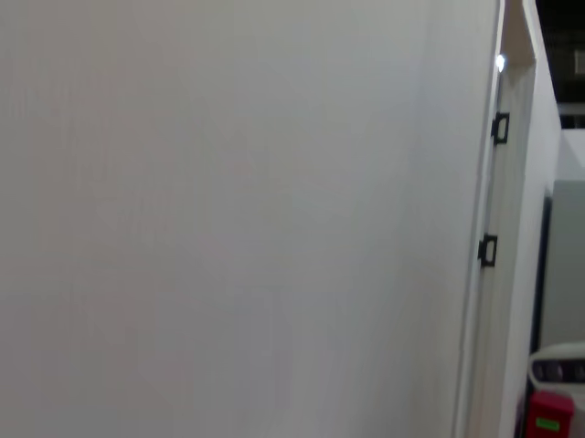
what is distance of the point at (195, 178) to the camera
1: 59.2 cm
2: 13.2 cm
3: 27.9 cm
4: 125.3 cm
3

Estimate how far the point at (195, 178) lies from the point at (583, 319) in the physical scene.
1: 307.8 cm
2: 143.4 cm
2

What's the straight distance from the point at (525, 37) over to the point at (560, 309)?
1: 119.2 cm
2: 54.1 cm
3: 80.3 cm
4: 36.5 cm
3

